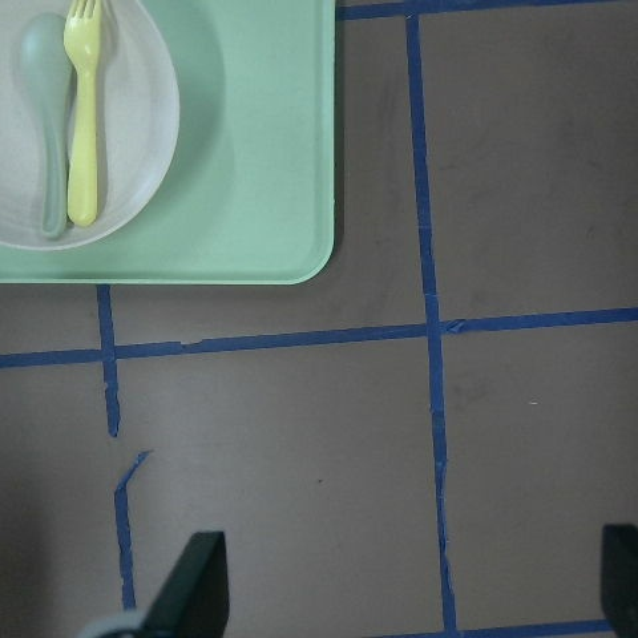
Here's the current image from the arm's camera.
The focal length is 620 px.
1. How far is the yellow fork at pixel x=83, y=33 laterally from where the fingertips are? A rough figure will do. Spell it out.
Twenty-one centimetres left.
2. As viewed from the wrist camera, by how much is the yellow fork at pixel x=83, y=33 above or below the gripper's line? A rough figure will do. Spell it out.
Twenty-three centimetres up.
3. How far forward, along the gripper's axis, is the yellow fork at pixel x=83, y=33 from the tips of the jaws? A rough figure will do. Spell it out.
Thirty centimetres.
